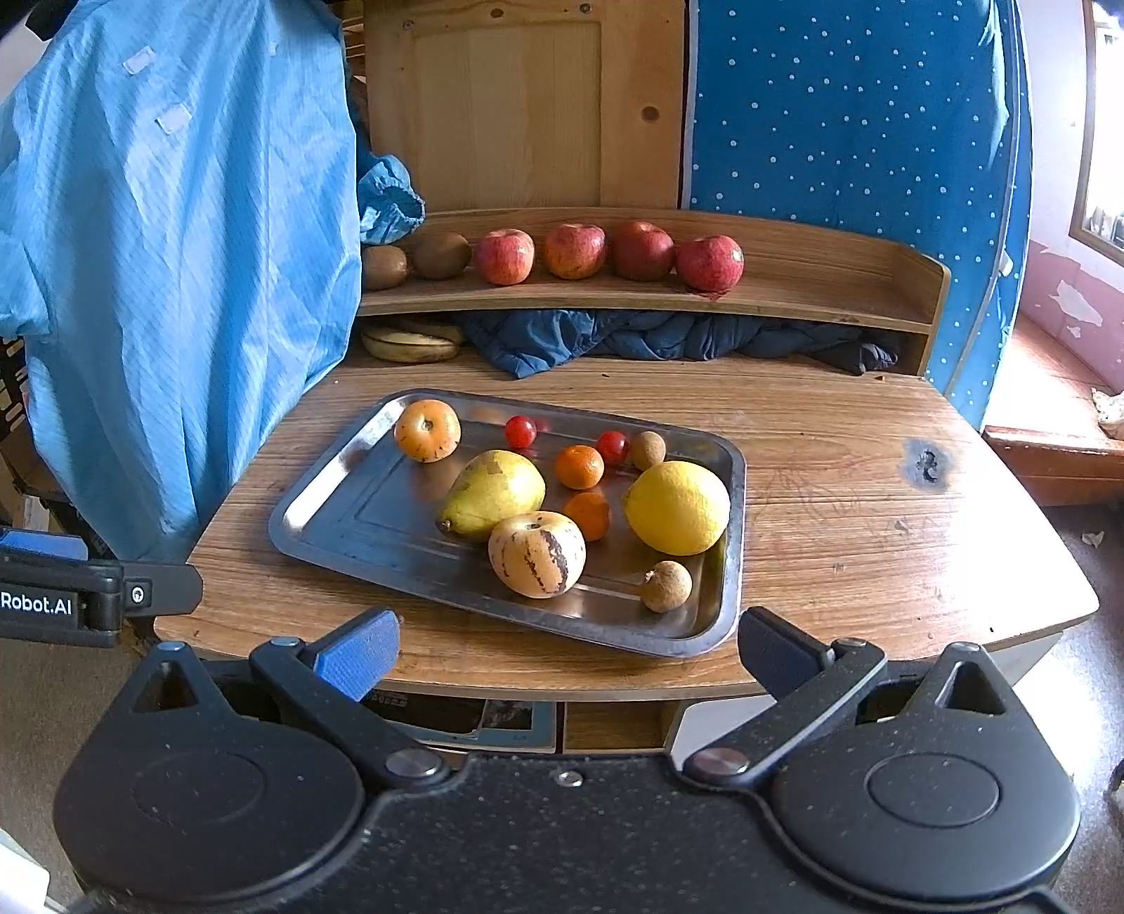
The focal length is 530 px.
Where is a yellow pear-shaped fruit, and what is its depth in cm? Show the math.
Location: (497, 486)
Edge pixels: (438, 523), (535, 466)
Apparent size = sqrt((535 - 438)**2 + (523 - 466)**2) = 113 px
Physical size ~ 6.7 cm
Depth = focal length * physical size / apparent size = 530 * 6.7 / 113 = 31.4 cm
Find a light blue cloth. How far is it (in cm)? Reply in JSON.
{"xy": [181, 214], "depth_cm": 26.7}
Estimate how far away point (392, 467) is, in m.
0.378
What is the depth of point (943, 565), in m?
0.293
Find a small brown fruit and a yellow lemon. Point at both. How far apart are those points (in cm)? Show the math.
Small brown fruit: pixel (665, 588), depth ~ 26.8 cm
Yellow lemon: pixel (676, 505), depth ~ 28.4 cm
Difference across the image ~ 4.4 cm
Depth difference = 28.4 - 26.8 = 1.6 cm
Distance = sqrt(difference across the image**2 + depth difference**2) = sqrt(4.4**2 + 1.6**2) = 4.7 cm
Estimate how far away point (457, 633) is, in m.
0.270
